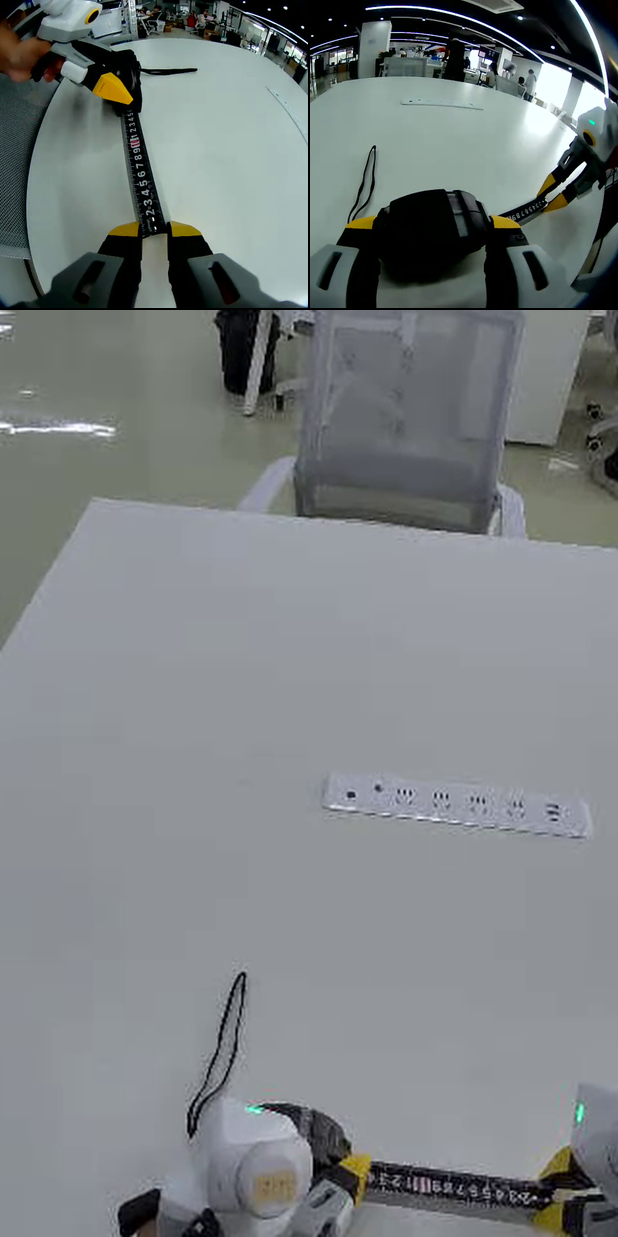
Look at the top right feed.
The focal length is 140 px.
Question: From this vantage point, how far off is the rounded black tape measure case at pixel (x=432, y=239), in cm?
Answer: 6 cm.

Question: What's the depth to the point at (x=473, y=158), in cm?
Answer: 25 cm.

Question: In terms of distance from the camera, does the point at (x=516, y=106) exceed the point at (x=391, y=188)?
Answer: Yes.

